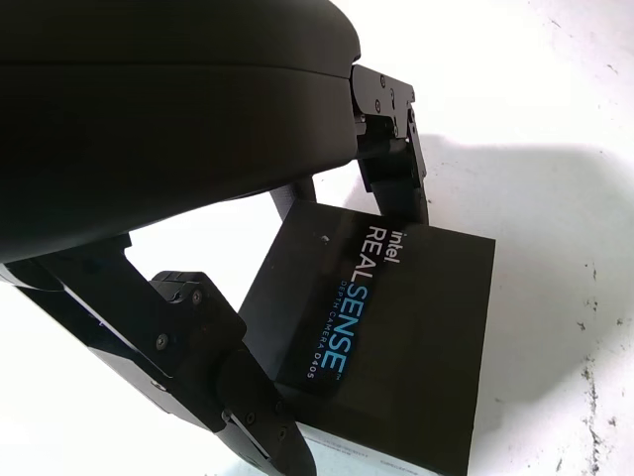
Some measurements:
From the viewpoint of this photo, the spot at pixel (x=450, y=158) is 257 millimeters away.
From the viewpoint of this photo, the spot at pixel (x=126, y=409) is 182 millimeters away.
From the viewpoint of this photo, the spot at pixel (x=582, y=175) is 244 millimeters away.
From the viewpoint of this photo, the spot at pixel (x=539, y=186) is 243 millimeters away.
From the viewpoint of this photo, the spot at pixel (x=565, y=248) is 226 millimeters away.
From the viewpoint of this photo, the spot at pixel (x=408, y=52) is 294 millimeters away.
